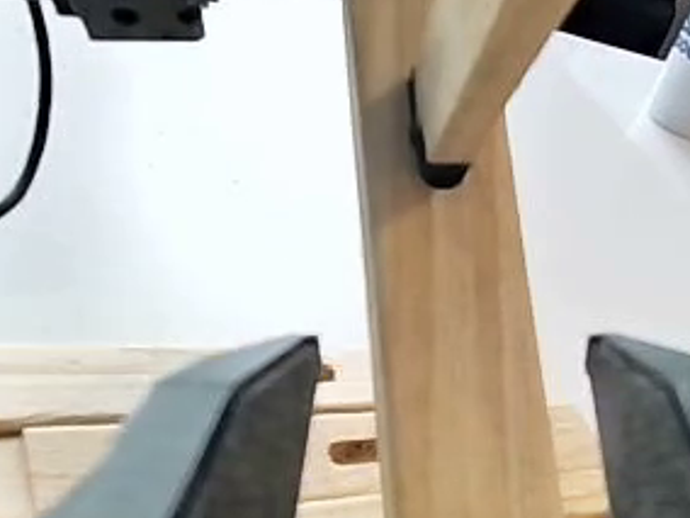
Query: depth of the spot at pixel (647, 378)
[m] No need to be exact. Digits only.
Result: 0.08
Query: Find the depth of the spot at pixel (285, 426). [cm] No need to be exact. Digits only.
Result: 9
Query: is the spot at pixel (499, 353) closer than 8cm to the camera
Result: No
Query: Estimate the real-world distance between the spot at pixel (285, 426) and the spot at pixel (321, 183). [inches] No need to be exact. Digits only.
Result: 14
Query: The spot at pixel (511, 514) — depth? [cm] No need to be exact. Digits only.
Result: 13
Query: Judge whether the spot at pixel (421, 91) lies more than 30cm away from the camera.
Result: No
